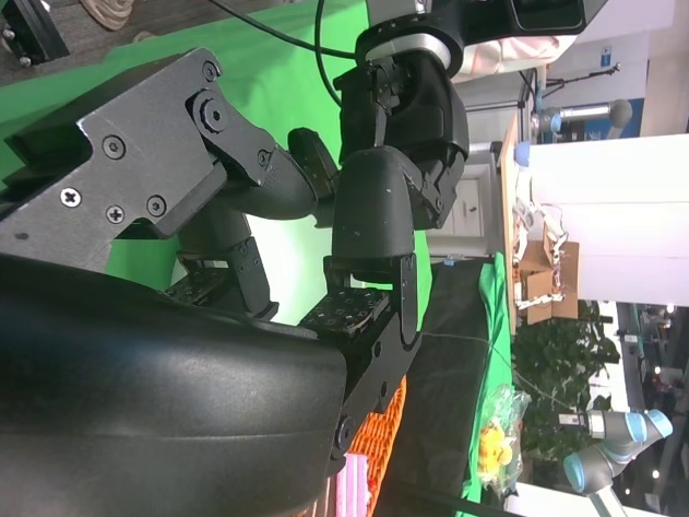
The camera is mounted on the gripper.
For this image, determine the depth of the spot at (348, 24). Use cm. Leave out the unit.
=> 56.4
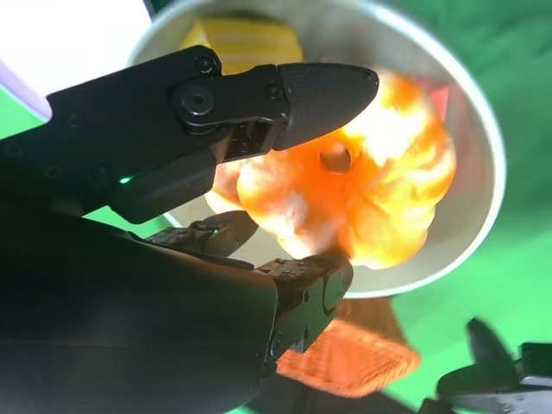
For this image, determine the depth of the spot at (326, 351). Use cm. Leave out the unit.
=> 43.3
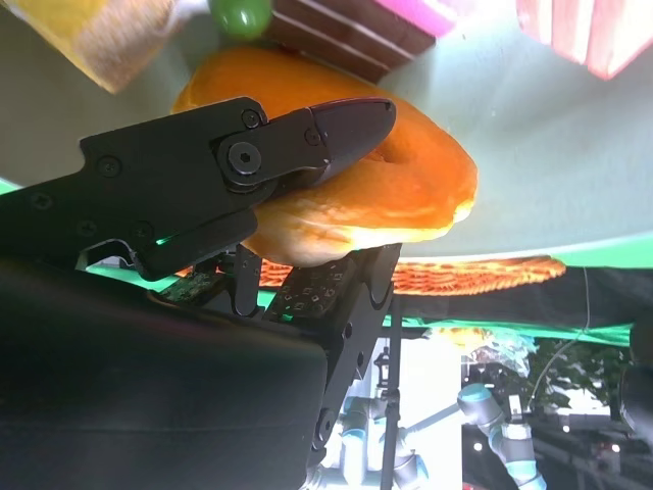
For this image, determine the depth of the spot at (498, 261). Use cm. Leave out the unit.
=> 22.4
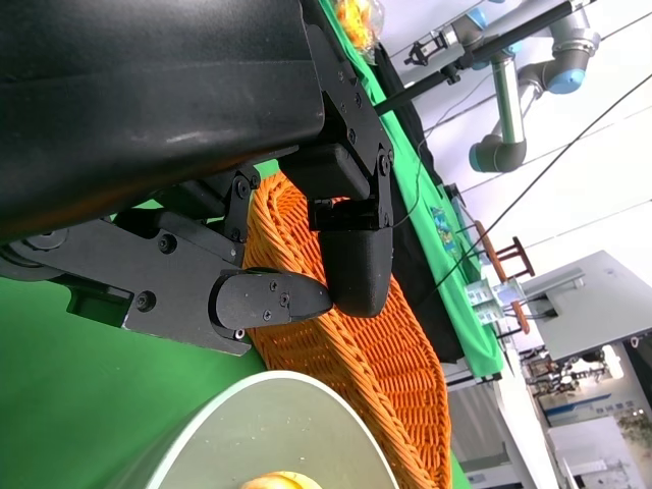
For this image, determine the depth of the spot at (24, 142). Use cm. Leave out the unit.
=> 5.3
